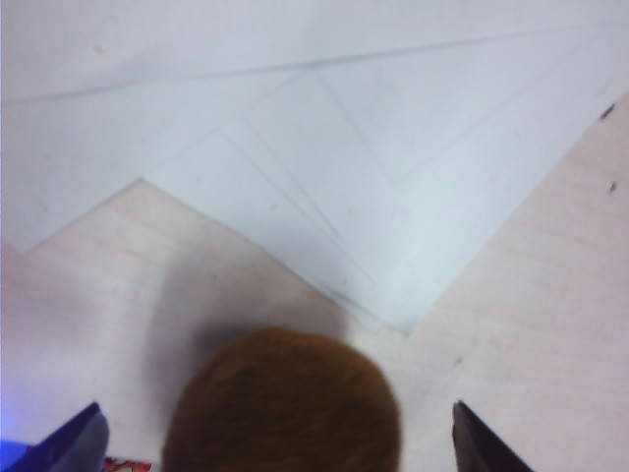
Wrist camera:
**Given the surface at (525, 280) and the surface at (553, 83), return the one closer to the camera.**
The surface at (553, 83).

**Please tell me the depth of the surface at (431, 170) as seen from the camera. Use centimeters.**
11.7 cm.

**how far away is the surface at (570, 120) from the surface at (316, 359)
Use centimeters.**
9.0 cm.

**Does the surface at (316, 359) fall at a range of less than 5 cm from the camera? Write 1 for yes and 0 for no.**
0

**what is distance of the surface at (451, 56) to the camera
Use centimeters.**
10.5 cm.

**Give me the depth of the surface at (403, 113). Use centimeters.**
10.9 cm.

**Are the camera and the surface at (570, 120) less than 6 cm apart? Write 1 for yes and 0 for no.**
0

